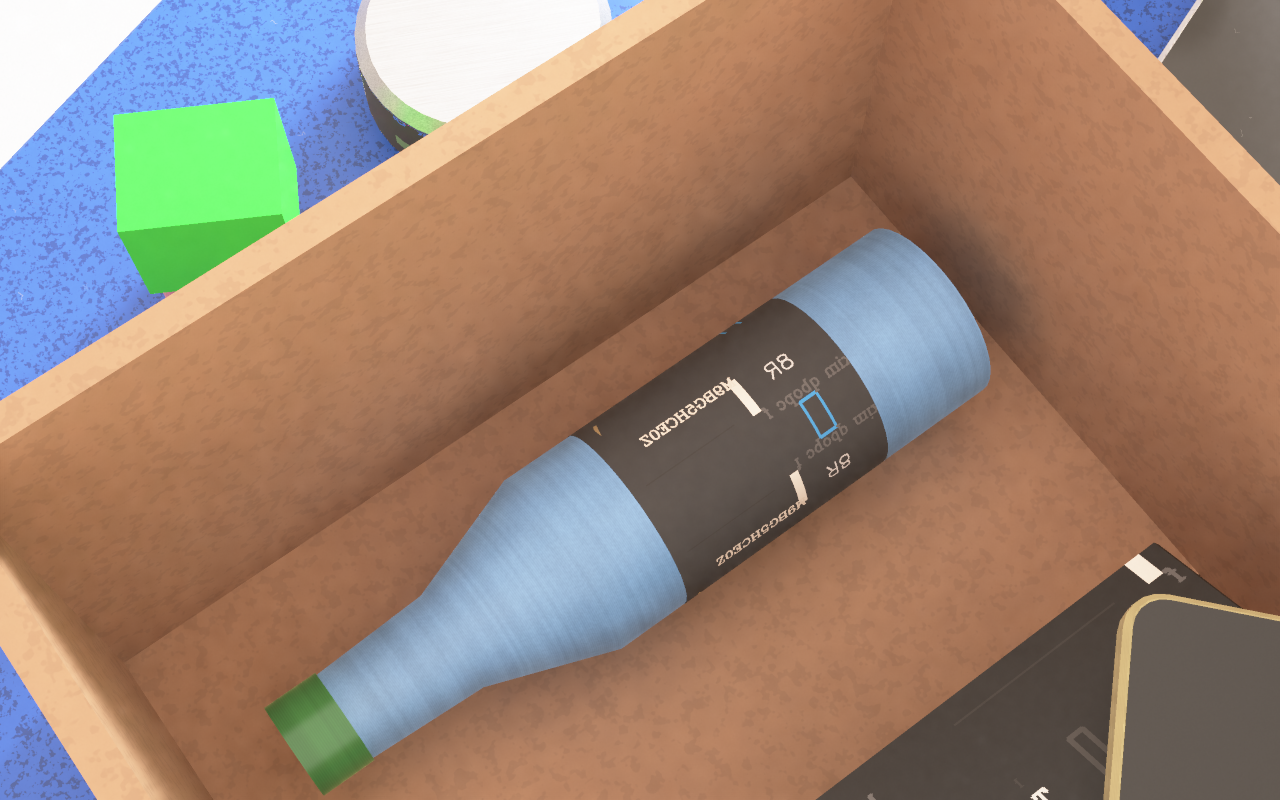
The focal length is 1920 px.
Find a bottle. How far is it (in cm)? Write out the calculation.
Position in the image: (659, 497)
Edges: (292, 750), (958, 292)
Apparent size = sqrt((958 - 292)^2 + (750 - 292)^2) = 808 px
Real size ≈ 23.1 cm
Distance = focal length * real size / apparent size = 1920 * 23.1 / 808 = 54.9 cm
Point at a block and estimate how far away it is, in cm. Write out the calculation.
Position in the image: (200, 186)
Edges: (116, 206), (297, 186)
Apparent size = sqrt((297 - 116)^2 + (206 - 186)^2) = 182 px
Real size ≈ 5.5 cm
Distance = focal length * real size / apparent size = 1920 * 5.5 / 182 = 58.0 cm
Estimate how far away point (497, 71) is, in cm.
62.3
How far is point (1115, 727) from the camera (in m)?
0.45
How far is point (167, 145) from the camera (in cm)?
56.0
